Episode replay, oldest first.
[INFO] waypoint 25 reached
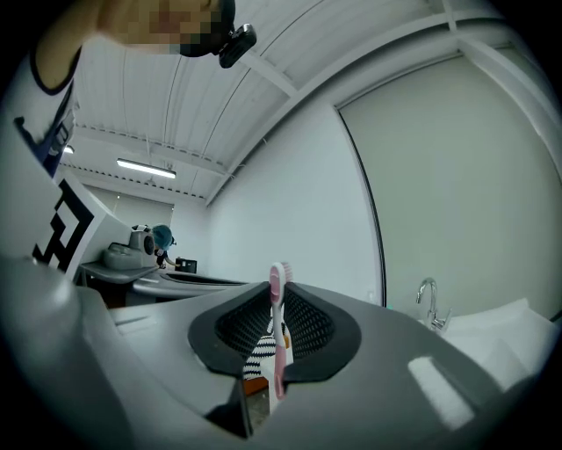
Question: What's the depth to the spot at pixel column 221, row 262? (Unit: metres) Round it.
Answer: approximately 2.3 meters

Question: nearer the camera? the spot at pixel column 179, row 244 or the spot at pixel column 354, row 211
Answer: the spot at pixel column 354, row 211

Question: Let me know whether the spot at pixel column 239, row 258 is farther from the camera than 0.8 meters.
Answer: yes

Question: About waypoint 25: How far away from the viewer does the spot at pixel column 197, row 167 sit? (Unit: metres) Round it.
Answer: approximately 2.2 meters

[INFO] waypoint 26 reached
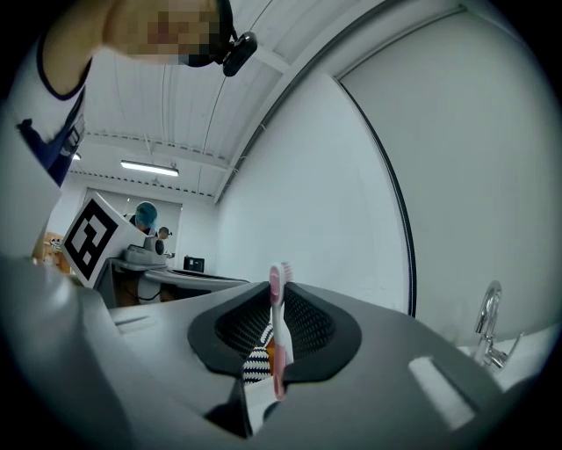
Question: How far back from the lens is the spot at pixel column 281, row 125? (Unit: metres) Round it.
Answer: approximately 1.2 meters

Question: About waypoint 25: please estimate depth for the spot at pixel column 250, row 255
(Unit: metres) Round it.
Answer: approximately 1.5 meters

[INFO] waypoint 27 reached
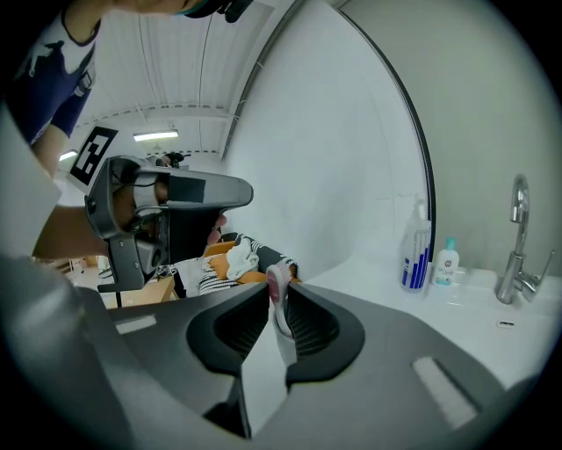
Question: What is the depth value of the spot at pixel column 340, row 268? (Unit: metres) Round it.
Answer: approximately 0.6 meters

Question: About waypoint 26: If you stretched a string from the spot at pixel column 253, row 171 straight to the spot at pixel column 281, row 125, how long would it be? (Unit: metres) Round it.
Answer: approximately 0.7 meters

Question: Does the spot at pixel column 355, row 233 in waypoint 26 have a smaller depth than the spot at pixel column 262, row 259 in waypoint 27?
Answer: yes

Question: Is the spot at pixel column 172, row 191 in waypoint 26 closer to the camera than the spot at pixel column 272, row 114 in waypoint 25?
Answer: no

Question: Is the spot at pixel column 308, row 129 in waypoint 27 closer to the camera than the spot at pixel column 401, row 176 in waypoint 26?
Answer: no

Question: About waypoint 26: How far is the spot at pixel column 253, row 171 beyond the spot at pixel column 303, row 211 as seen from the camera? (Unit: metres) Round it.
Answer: approximately 0.9 meters

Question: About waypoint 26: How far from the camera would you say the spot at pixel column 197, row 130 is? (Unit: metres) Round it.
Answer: approximately 1.6 meters

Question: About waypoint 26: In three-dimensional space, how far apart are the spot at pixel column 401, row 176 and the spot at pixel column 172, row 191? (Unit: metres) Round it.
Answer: approximately 5.0 meters

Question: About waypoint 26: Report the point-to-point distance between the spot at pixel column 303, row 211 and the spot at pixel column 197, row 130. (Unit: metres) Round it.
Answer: approximately 2.1 meters

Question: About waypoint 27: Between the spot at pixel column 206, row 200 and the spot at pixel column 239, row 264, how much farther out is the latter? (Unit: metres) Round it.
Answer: approximately 1.1 meters

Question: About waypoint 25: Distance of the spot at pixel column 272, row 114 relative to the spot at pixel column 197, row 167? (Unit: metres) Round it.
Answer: approximately 1.7 meters

